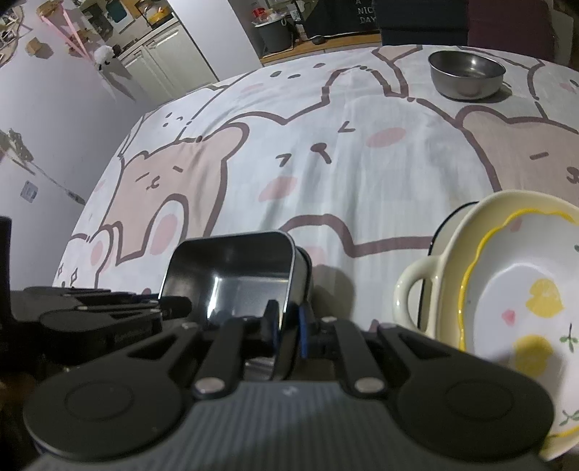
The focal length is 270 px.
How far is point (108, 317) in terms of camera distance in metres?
0.127

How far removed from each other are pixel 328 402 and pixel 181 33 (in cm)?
243.2

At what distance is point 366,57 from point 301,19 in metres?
1.708

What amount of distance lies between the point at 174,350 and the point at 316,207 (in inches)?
8.46

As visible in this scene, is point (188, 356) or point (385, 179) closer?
point (188, 356)

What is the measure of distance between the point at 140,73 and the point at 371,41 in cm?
204.5

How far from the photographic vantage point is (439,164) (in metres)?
0.237

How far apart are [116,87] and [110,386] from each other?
1.214m

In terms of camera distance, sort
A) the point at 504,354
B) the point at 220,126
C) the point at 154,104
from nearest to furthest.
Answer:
the point at 504,354
the point at 220,126
the point at 154,104

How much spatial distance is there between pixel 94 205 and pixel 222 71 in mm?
1956

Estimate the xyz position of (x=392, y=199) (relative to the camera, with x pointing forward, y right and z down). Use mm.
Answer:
(239, 96, -44)

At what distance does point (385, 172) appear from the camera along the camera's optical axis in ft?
0.839

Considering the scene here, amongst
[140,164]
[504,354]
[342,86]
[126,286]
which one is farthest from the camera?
[140,164]

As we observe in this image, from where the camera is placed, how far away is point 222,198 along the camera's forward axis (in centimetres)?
32.0

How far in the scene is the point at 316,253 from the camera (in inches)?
9.52

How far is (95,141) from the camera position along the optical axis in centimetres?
75.7

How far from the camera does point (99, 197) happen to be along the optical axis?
487 millimetres

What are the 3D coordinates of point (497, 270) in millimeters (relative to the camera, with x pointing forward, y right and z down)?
(145, 143, 17)

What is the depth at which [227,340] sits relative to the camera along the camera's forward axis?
0.263 ft

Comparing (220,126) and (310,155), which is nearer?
(310,155)

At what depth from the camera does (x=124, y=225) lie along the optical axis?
38.5cm

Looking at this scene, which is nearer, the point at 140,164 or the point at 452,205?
the point at 452,205

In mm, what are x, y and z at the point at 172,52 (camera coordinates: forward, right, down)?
(1684, -994, -1642)
